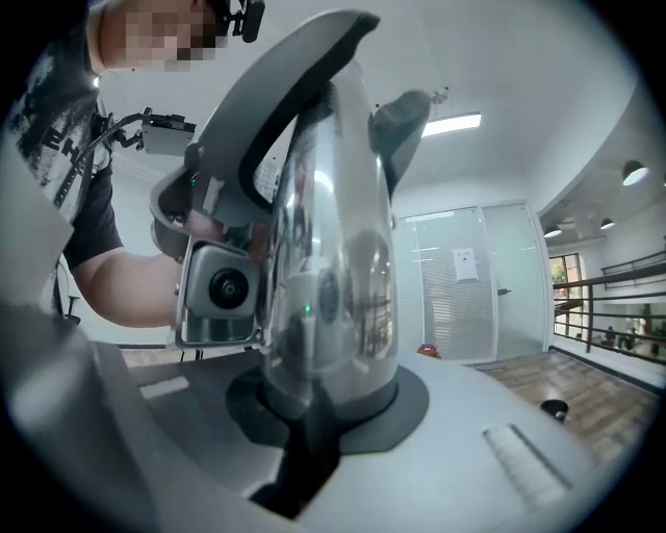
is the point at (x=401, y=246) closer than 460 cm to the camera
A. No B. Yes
B
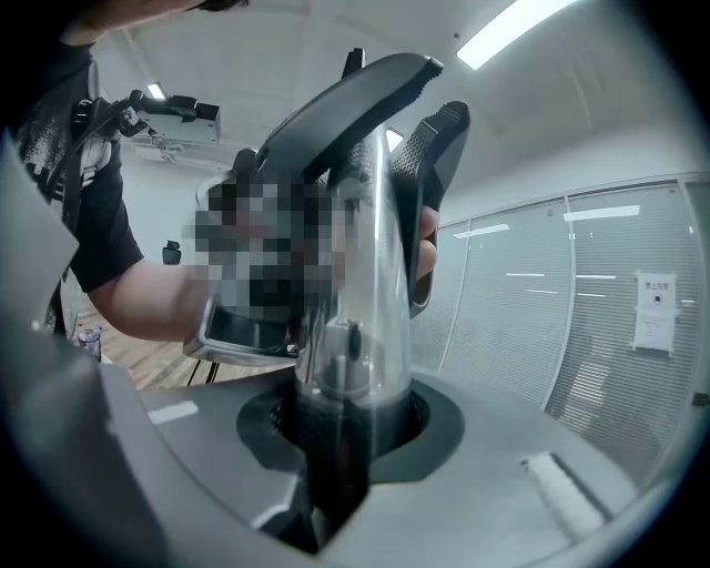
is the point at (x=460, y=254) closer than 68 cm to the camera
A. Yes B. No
B
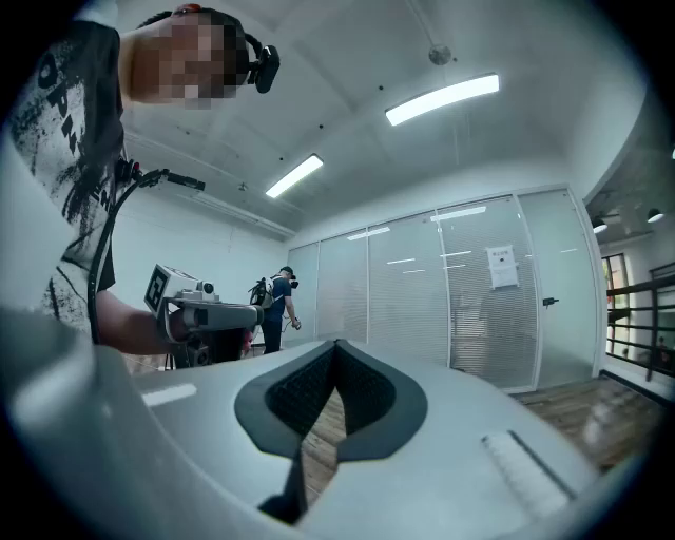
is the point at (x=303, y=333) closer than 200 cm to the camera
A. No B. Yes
A
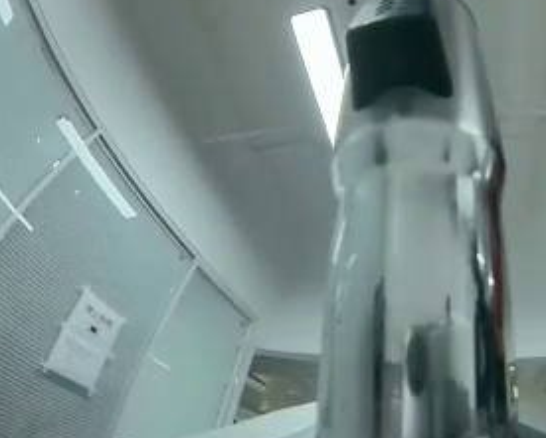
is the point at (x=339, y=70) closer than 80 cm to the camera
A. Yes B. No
B
